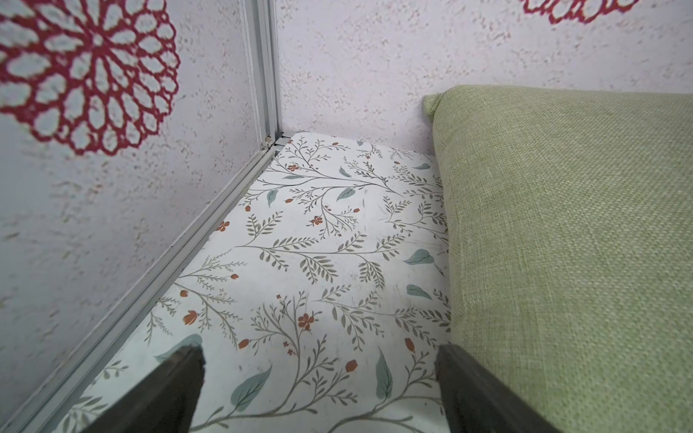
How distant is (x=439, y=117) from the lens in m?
0.352

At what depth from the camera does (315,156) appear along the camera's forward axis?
0.384 m

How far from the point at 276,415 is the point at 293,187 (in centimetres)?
22.9

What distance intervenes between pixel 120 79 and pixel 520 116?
363mm

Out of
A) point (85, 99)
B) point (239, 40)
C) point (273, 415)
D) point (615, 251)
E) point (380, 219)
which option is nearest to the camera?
point (615, 251)

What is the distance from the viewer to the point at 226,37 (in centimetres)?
32.3

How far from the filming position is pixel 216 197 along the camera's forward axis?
0.346 meters

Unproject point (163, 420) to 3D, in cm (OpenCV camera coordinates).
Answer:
(-5.1, 5.4, 6.9)

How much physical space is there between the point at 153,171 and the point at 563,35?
0.484 meters

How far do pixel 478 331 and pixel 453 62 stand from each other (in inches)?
13.12

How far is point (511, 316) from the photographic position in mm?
136

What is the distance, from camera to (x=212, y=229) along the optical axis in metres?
0.293

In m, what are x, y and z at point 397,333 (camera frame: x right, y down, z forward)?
(0.040, 0.089, 0.215)

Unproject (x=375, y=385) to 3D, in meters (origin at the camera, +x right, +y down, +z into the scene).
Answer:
(0.020, 0.112, 0.186)

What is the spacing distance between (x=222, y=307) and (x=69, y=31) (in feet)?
0.741

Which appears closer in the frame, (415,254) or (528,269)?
(528,269)

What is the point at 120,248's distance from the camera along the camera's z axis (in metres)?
0.243

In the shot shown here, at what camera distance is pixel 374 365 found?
19.6cm

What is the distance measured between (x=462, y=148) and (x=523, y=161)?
70 millimetres

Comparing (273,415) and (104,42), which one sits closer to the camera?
(273,415)

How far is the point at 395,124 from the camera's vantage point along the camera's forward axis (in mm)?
424

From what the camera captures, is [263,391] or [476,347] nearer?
[476,347]

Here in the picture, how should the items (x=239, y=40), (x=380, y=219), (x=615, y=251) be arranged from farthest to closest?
(x=239, y=40) → (x=380, y=219) → (x=615, y=251)
